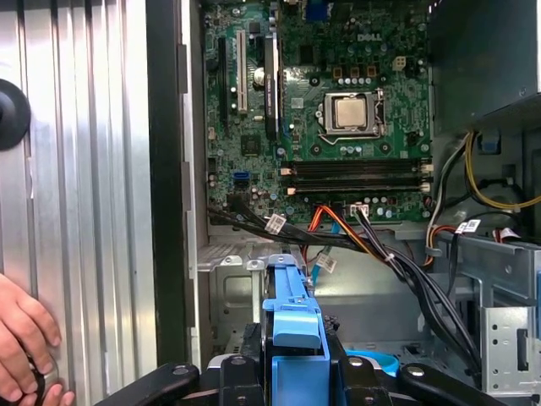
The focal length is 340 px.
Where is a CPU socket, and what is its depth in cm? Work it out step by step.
Location: (350, 116)
Edges: (318, 119), (384, 113)
Size in pixels = √((384 - 318)² + (119 - 113)²) = 66 px
True size ≈ 7.2 cm
Distance = focal length × true size / size in pixels = 340 × 7.2 / 66 = 37.1 cm
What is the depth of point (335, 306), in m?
0.384
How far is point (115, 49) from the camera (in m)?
0.382
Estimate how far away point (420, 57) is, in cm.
36.1
